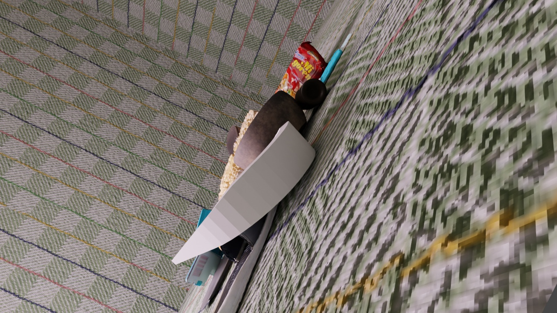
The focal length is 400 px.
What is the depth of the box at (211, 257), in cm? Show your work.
Edge pixels: (210, 210), (195, 284)
True size ~ 20.0 cm
Apparent size = sqrt((210 - 195)**2 + (284 - 210)**2) = 76 px
Depth = focal length * true size / apparent size = 400 * 20.0 / 76 = 105.3 cm
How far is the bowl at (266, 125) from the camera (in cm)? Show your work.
Edge pixels: (234, 159), (302, 110)
True size ~ 15.6 cm
Apparent size = sqrt((302 - 234)**2 + (159 - 110)**2) = 84 px
Depth = focal length * true size / apparent size = 400 * 15.6 / 84 = 74.3 cm
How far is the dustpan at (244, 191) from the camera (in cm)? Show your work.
Edge pixels: (294, 127), (175, 264)
True size ~ 26.1 cm
Apparent size = sqrt((294 - 175)**2 + (264 - 127)**2) = 181 px
Depth = focal length * true size / apparent size = 400 * 26.1 / 181 = 57.7 cm
